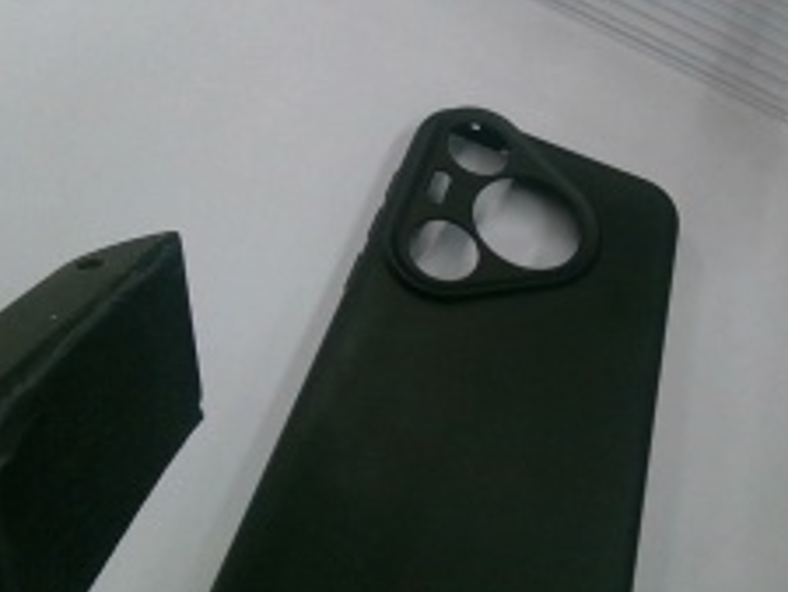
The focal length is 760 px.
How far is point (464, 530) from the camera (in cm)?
15.0
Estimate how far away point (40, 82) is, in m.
0.196
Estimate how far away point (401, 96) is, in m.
0.225
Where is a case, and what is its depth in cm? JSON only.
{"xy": [474, 408], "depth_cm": 16.5}
